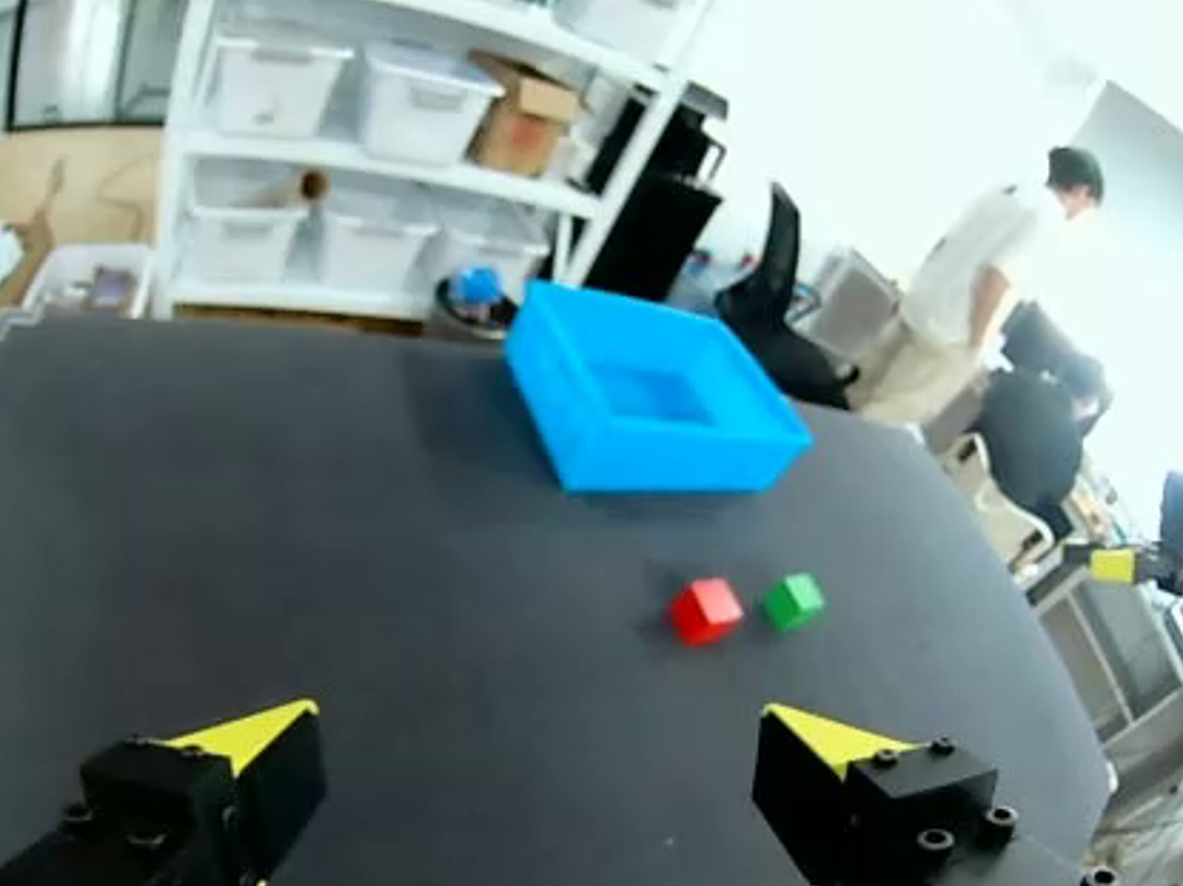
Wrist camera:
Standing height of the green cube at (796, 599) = 2.7 cm
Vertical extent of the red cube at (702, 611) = 2.7 cm
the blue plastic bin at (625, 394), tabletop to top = 6.8 cm
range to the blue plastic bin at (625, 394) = 53.8 cm
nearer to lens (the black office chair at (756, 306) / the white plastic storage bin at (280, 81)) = The white plastic storage bin
